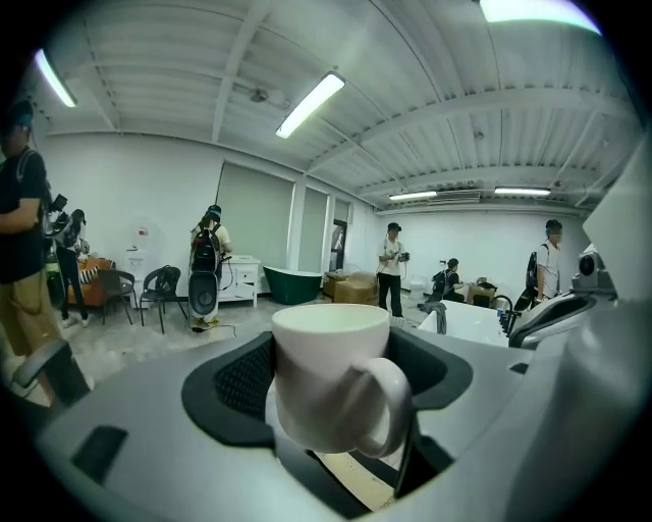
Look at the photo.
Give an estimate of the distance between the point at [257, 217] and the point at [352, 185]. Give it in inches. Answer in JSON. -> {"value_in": 104.0}
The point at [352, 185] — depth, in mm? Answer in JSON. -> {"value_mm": 3941}
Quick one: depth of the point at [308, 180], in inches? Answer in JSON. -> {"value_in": 135.2}
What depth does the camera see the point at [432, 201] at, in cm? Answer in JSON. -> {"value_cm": 352.5}
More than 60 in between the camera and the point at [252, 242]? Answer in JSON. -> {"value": true}
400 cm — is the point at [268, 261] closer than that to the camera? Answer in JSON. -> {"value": true}
